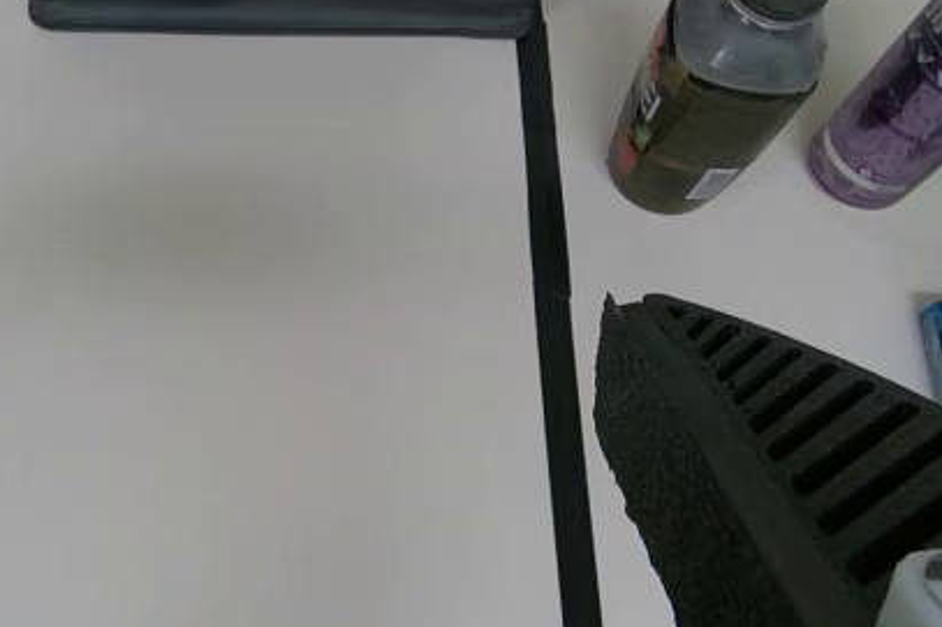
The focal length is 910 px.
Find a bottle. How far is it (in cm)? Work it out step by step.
Position in the image: (732, 63)
Edge pixels: (656, 33), (804, 99)
Size in the image = √((804 - 656)² + (99 - 33)²) = 162 px
Actual size ≈ 6.9 cm
Distance from the camera = focal length × actual size / size in the image = 910 × 6.9 / 162 = 38.8 cm
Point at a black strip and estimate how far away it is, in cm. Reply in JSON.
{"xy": [538, 137], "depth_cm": 51.2}
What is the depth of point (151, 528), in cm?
42.1
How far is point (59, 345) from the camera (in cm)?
45.8
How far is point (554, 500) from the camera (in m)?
0.43
